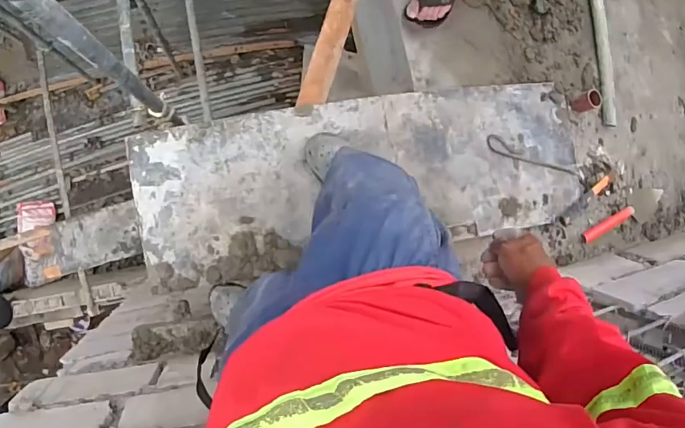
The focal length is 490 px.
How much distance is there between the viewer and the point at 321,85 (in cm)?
125.6

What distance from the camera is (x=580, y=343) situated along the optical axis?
1.291 feet

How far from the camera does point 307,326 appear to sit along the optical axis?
0.404 meters

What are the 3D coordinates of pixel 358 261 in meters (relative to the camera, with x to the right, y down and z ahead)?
(0.018, 0.052, 0.549)

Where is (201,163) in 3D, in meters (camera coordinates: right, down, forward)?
(-0.340, -0.126, 1.159)

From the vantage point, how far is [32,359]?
4378 millimetres

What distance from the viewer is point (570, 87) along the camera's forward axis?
142.1 centimetres

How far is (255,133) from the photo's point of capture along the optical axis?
119.1 cm

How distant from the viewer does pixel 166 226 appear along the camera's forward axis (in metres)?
1.142

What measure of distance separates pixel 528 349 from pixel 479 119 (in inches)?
37.75

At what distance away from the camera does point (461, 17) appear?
1415mm

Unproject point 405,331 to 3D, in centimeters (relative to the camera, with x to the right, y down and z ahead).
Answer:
(5.1, 9.0, 37.7)

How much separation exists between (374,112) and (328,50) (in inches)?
7.89

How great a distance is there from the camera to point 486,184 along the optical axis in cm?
132.0
